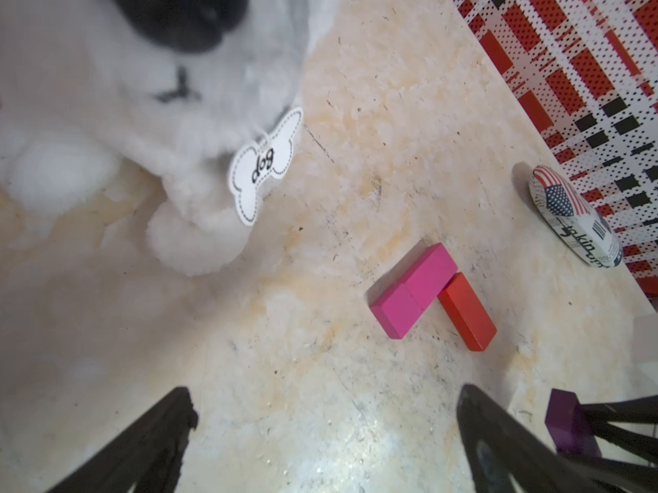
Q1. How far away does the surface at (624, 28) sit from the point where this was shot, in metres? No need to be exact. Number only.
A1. 0.36

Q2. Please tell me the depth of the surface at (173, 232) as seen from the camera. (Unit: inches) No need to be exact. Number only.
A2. 6

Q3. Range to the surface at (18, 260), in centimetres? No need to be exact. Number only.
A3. 14

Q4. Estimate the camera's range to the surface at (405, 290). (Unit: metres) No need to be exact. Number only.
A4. 0.22

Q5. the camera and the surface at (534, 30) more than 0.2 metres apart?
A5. Yep.

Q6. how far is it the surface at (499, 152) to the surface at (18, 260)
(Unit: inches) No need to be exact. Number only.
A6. 18

